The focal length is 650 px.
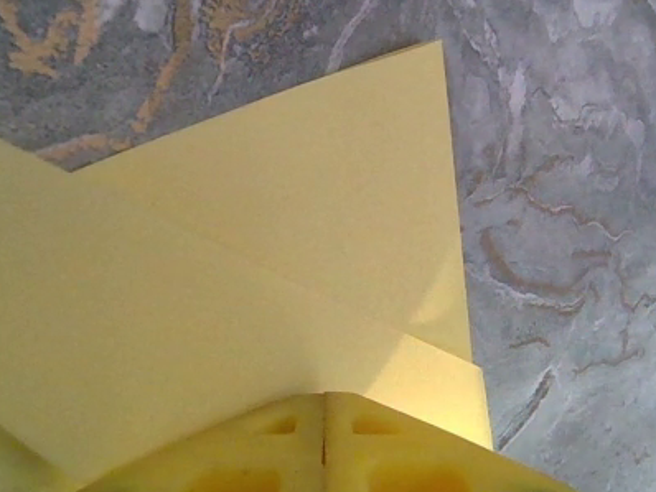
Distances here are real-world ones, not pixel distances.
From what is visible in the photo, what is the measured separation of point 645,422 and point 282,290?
17.1 centimetres

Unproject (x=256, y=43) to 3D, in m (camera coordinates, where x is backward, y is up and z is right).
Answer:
(-0.076, 0.025, -0.009)

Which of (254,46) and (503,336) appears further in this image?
(503,336)

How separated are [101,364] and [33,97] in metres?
0.029

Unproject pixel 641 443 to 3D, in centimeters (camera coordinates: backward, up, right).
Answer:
(-21.2, -6.2, 9.9)

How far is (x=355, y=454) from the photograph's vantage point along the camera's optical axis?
2.92 inches

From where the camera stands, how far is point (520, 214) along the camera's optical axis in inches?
5.09

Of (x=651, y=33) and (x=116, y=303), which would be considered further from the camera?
(x=651, y=33)

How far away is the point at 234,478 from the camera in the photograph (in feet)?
0.241

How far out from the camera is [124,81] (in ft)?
0.216

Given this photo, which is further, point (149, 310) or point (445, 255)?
point (445, 255)

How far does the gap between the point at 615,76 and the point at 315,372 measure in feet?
0.344

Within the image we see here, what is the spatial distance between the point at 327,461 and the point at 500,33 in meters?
0.079

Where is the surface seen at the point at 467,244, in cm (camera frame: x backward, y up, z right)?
(-11.8, 0.0, 2.5)

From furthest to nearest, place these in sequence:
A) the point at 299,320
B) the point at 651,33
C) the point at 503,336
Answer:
the point at 651,33 > the point at 503,336 > the point at 299,320

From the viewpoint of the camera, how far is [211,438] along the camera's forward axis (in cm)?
7.9

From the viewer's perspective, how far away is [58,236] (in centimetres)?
6.4

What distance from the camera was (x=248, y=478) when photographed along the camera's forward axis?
0.074 m

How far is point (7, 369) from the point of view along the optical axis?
0.064 metres

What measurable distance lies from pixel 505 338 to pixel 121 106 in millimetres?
96

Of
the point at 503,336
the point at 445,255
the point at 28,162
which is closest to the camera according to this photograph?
the point at 28,162

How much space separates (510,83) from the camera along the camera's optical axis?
117 mm

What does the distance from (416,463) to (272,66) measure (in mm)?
49
